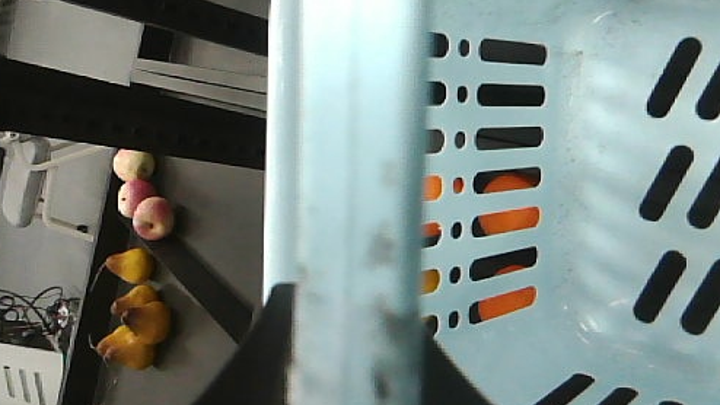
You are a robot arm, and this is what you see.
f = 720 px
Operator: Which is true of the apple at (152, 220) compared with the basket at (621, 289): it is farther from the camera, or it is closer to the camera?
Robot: Farther.
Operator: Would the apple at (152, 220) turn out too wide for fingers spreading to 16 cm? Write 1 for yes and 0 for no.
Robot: 0
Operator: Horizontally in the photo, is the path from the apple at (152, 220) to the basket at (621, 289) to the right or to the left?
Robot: Right.
